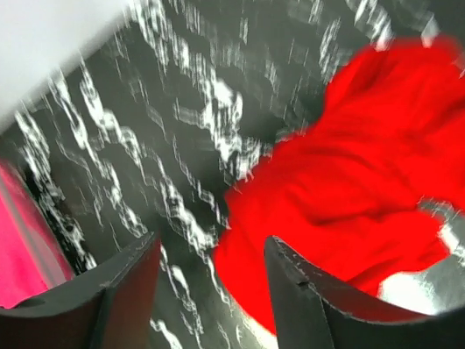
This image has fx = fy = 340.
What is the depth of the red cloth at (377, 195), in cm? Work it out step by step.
Actual size ≈ 20.4 cm
Edge pixels: (307, 130), (444, 256)
Size in pixels = √((444 − 307)² + (256 − 130)²) = 186 px
Depth = focal length × actual size / size in pixels = 340 × 20.4 / 186 = 37.3 cm
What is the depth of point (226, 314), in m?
0.43
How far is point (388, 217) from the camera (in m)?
0.37
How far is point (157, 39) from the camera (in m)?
0.47
